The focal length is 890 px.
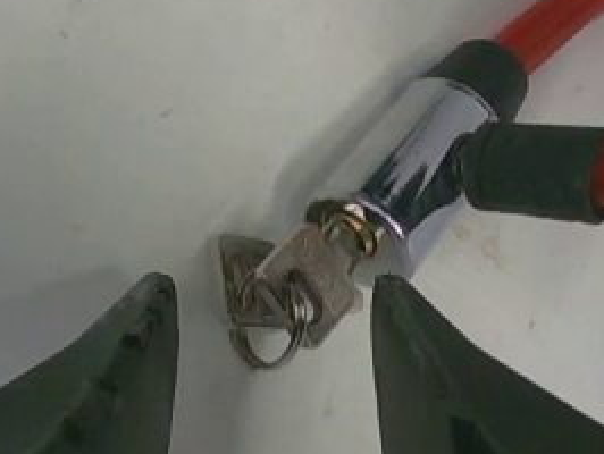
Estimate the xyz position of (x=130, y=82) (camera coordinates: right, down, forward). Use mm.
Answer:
(-30, -25, 153)

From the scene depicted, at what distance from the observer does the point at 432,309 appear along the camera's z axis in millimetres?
127

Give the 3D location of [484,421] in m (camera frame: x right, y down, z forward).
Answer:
(0.018, 0.019, 0.087)

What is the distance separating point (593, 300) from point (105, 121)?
162mm

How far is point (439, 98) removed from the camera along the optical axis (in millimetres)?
179

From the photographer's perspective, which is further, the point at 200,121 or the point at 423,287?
the point at 423,287

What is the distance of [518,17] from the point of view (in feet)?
0.709

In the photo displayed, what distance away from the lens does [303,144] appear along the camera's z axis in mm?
179

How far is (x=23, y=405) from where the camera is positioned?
3.54 inches

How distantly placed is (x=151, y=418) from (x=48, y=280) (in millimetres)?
42

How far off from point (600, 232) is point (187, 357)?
14.1 centimetres

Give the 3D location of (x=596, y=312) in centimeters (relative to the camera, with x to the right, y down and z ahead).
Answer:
(8.5, 2.4, 25.7)

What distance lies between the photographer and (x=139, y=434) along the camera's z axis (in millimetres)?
105

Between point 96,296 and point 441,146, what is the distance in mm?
71

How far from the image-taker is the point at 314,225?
16.2 cm

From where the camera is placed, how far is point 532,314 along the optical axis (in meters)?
0.237

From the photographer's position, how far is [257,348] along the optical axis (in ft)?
0.581

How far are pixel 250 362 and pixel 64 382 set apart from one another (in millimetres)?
82

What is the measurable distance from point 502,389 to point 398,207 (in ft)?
0.238
